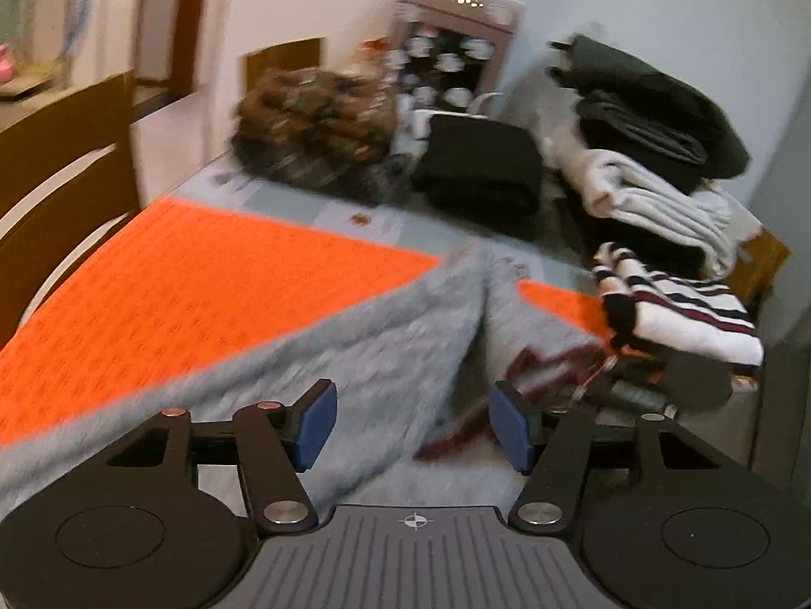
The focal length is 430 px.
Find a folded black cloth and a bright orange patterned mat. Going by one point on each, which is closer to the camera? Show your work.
Folded black cloth: at (478, 171), depth ~ 53.8 cm
Bright orange patterned mat: at (178, 281), depth ~ 36.3 cm
Comparison: 36.3 < 53.8
Closer: bright orange patterned mat
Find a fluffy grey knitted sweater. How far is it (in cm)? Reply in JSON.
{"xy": [282, 373], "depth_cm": 26.7}
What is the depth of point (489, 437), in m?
0.309
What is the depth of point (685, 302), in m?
0.446
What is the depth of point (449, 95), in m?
0.936
